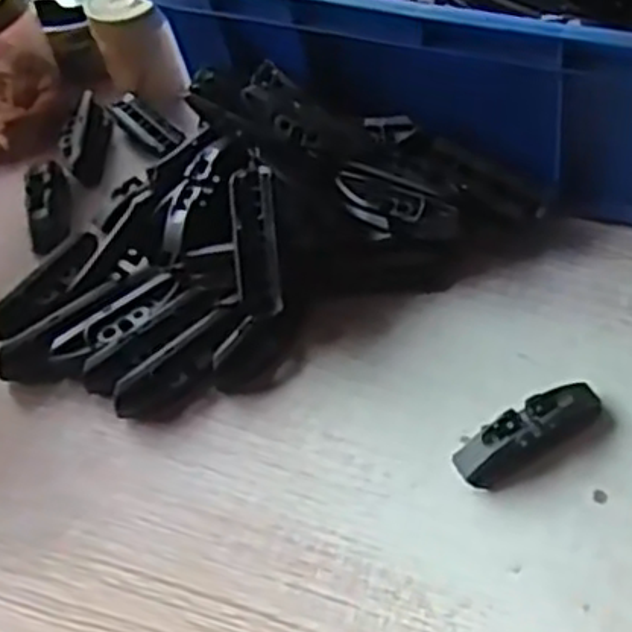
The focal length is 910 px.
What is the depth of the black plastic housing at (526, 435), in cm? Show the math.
Opposite edges: (459, 475), (593, 389)
Real size ~ 7.2 cm
Size in pixels = sqrt((593 - 459)**2 + (475 - 389)**2) = 159 px
Depth = focal length * real size / size in pixels = 910 * 7.2 / 159 = 41.2 cm
